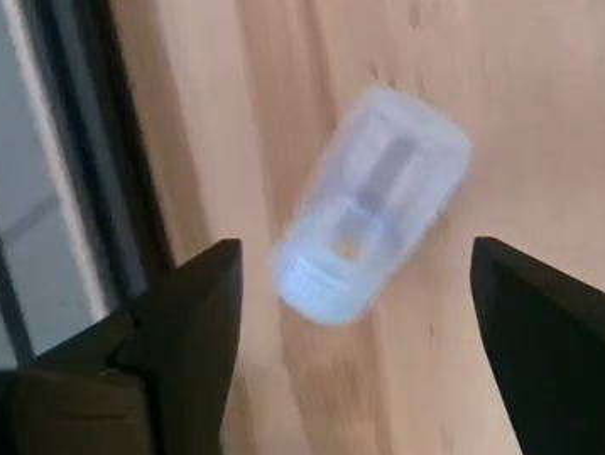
Teleop here, how wide is the small vial at pixel [397, 156] so I can set the jaws in m? Number only.
=> 0.037
The small vial at pixel [397, 156] — how long is it in m? Number only.
=> 0.069
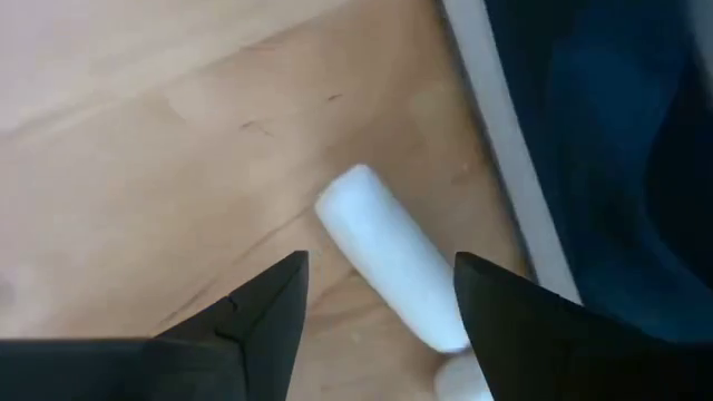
Teleop here, how wide is the white roll at pixel [382, 241] so I can set the jaws in m? Number only.
=> 0.027
The white roll at pixel [382, 241] — how long is it in m? Number only.
=> 0.084
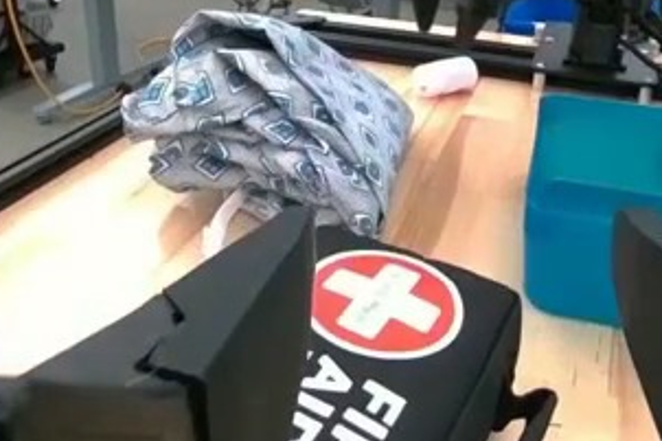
Teleop here, how wide is the patterned cloth at pixel [268, 121] so I can set the jaws in m? Number only.
=> 0.114
The patterned cloth at pixel [268, 121] — how long is it in m? Number only.
=> 0.166
